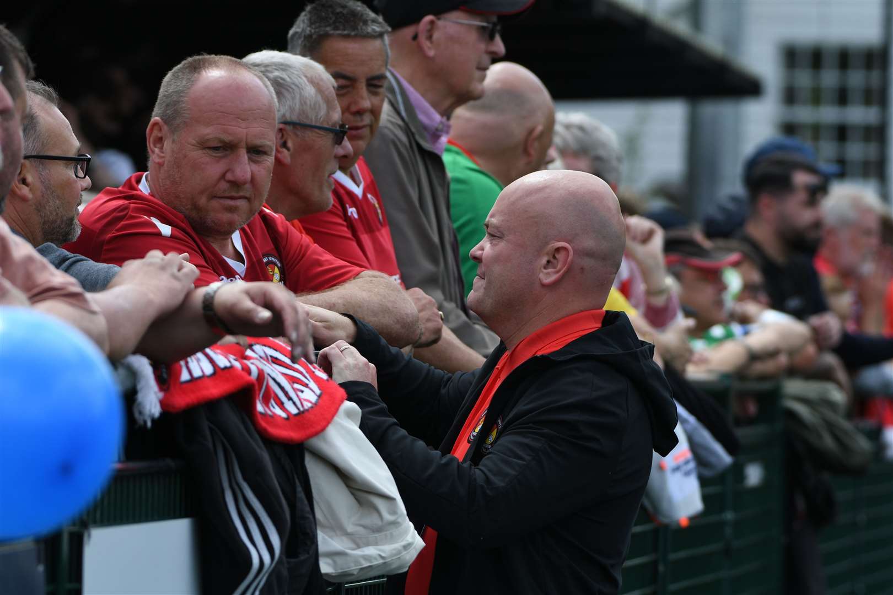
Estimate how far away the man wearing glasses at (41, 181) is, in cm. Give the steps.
Opposite edges: (44, 85), (16, 232)
Actual span ≈ 32.3 cm
Span in pixels = √((44 - 16)² + (232 - 85)²) = 150 px
Focal length ≈ 2470 px
Distance = focal length × actual span / span in pixels = 2470 × 32.3 / 150 = 531.9 cm
